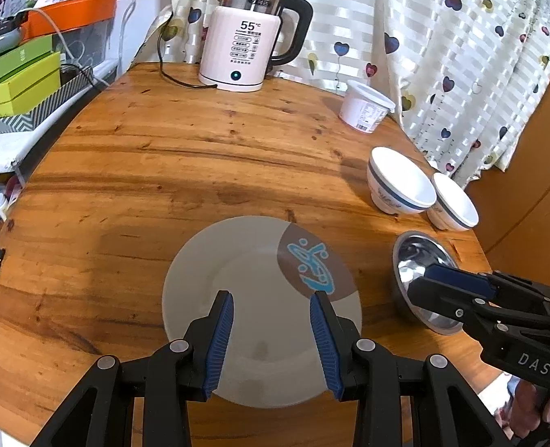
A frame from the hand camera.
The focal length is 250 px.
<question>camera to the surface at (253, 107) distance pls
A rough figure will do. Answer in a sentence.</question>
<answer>The depth is 42 cm.</answer>
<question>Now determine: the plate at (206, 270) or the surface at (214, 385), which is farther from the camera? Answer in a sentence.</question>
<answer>That's the plate at (206, 270).</answer>
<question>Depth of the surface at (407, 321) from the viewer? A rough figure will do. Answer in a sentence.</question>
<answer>That's 23 cm.</answer>
